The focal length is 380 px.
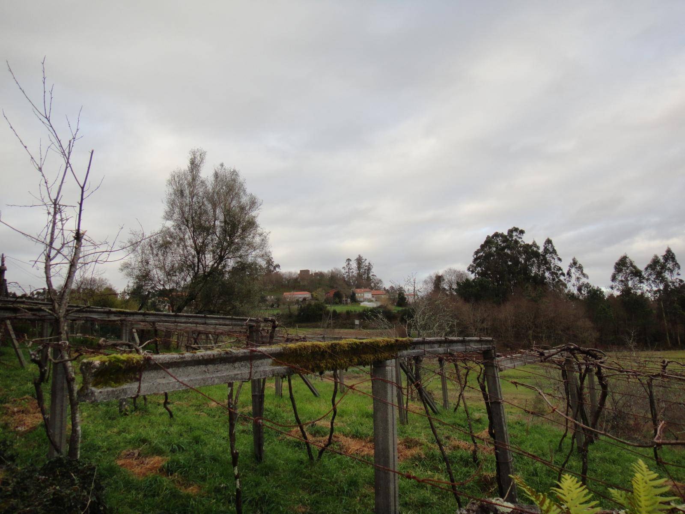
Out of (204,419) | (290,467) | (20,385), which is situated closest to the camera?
(290,467)

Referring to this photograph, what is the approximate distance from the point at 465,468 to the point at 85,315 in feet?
21.5

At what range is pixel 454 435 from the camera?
8.16 m

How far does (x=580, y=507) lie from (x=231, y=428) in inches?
132

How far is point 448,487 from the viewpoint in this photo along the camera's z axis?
5523 mm

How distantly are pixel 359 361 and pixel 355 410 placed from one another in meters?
6.56

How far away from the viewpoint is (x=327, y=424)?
8102 mm

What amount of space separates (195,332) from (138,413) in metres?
2.71

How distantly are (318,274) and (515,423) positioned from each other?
46.9 meters

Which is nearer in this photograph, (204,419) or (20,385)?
(204,419)

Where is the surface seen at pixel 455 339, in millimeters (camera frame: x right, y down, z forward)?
(1436, 1040, 4824)

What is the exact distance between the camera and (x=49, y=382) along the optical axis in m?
10.7

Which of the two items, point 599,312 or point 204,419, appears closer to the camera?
point 204,419

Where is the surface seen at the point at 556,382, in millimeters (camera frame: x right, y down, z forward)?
(6706, 3927, 11930)

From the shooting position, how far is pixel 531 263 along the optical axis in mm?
38938

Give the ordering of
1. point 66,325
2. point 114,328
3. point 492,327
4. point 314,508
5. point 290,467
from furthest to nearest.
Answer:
point 492,327
point 114,328
point 290,467
point 314,508
point 66,325

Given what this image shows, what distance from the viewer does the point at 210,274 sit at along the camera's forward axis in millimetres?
20094

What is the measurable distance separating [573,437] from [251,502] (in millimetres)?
4181

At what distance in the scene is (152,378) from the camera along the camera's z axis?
225 centimetres

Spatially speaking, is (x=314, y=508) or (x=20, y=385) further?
(x=20, y=385)

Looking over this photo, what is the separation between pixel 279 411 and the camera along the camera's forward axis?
29.0 feet

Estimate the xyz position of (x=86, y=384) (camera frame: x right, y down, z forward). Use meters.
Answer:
(-1.32, 0.65, 1.95)

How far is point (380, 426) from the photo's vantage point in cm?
345
